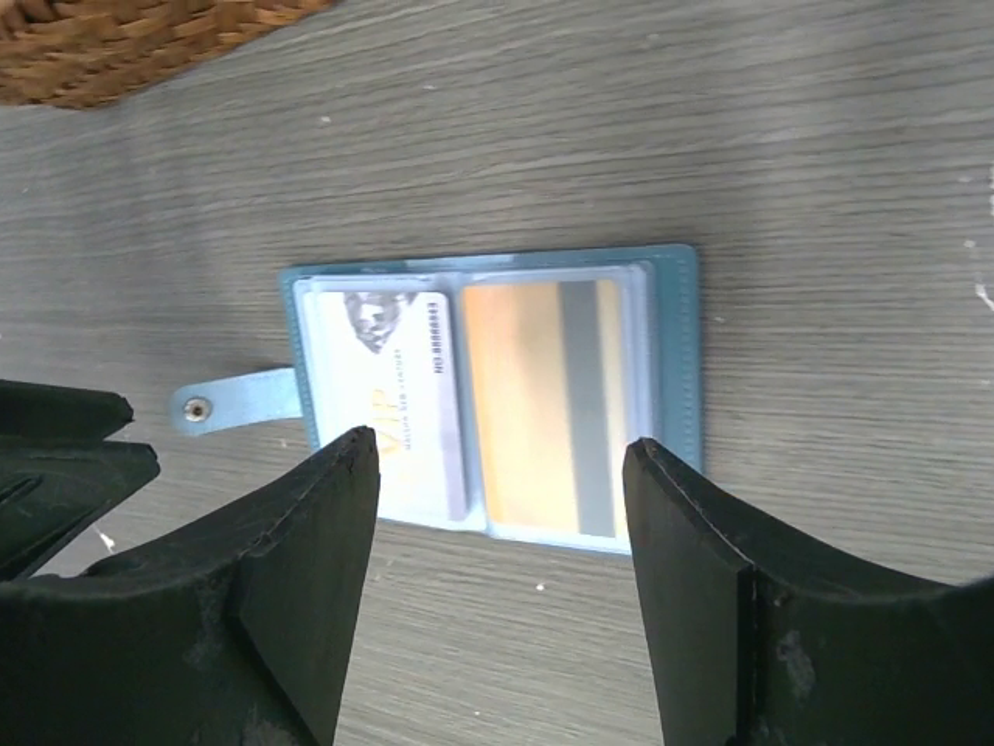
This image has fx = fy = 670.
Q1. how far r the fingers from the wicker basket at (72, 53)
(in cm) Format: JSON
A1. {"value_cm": 20.0}

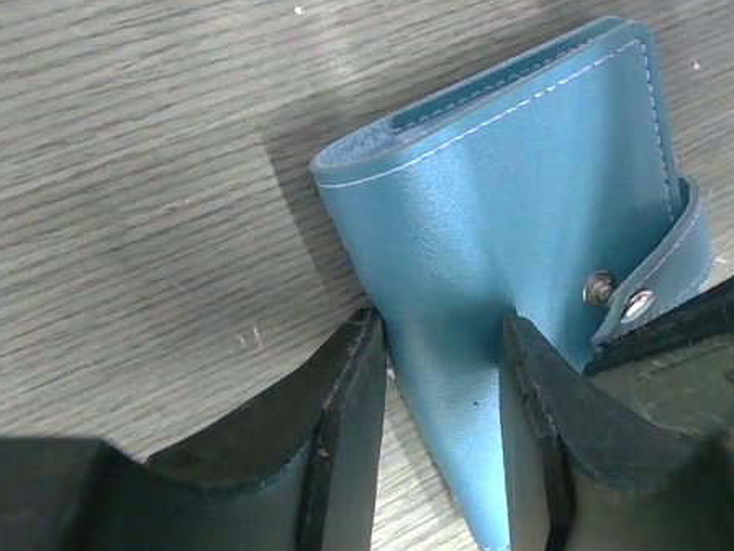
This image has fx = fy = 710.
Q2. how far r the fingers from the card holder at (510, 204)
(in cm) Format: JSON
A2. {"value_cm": 3.2}

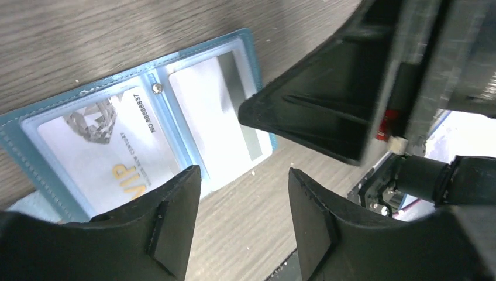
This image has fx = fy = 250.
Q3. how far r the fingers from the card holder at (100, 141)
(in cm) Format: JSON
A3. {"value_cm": 8.5}

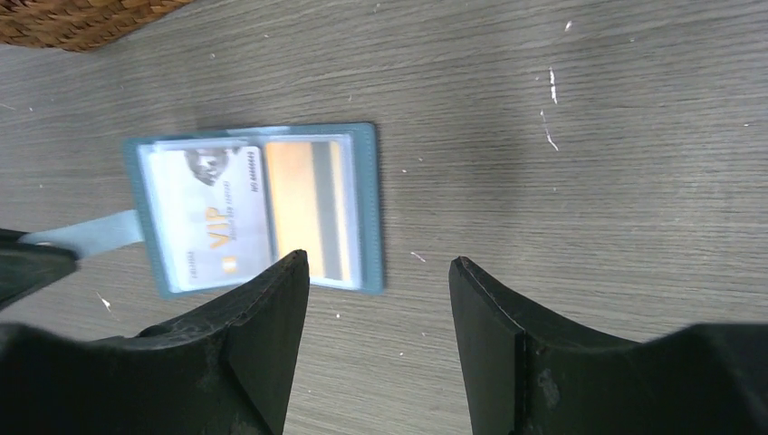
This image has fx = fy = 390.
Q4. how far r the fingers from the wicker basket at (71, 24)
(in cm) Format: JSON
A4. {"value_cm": 25.5}

